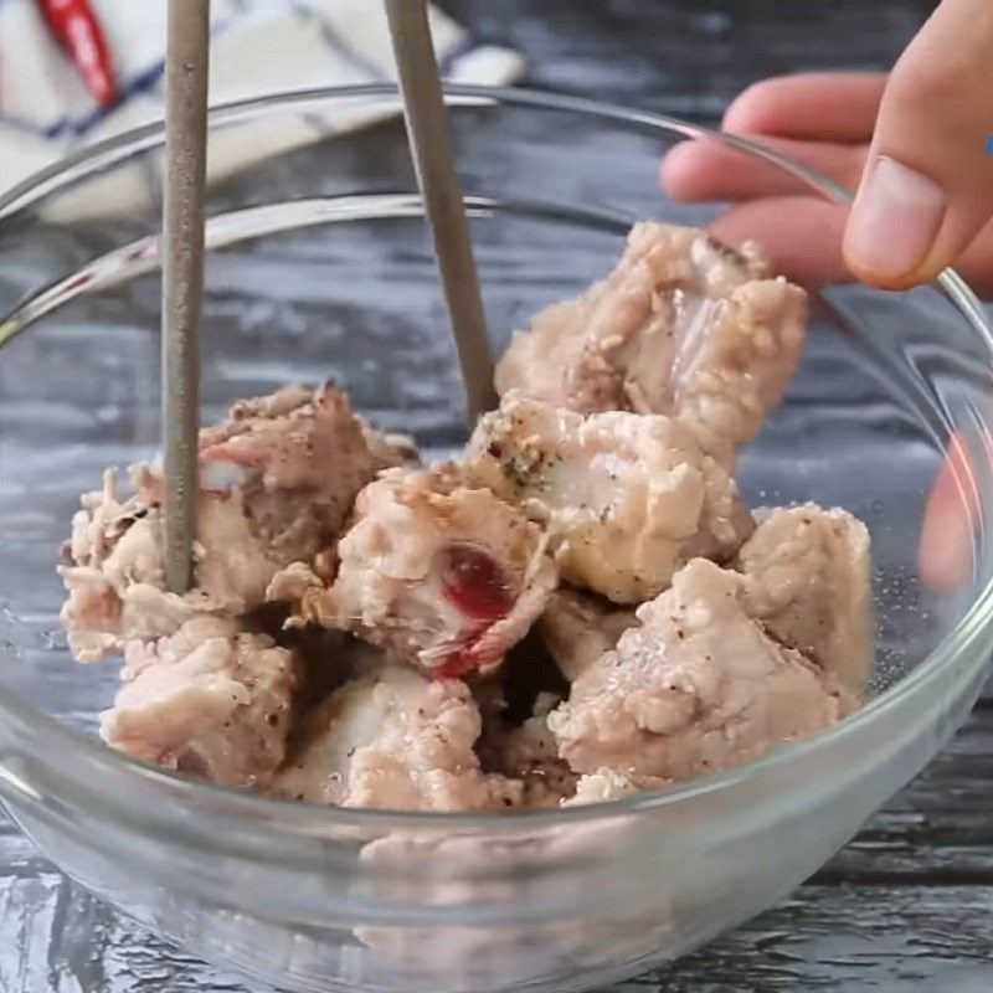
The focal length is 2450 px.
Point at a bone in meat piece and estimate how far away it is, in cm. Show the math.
Pixel: (240, 519)
Endpoints: (63, 621), (364, 425)
Size in pixels = √((364 - 63)² + (621 - 425)²) = 359 px
Physical size ≈ 5.0 cm
Depth = focal length × physical size / size in pixels = 2450 × 5.0 / 359 = 34.1 cm
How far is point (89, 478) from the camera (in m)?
0.392
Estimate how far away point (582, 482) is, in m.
0.338
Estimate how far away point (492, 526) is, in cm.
32.5
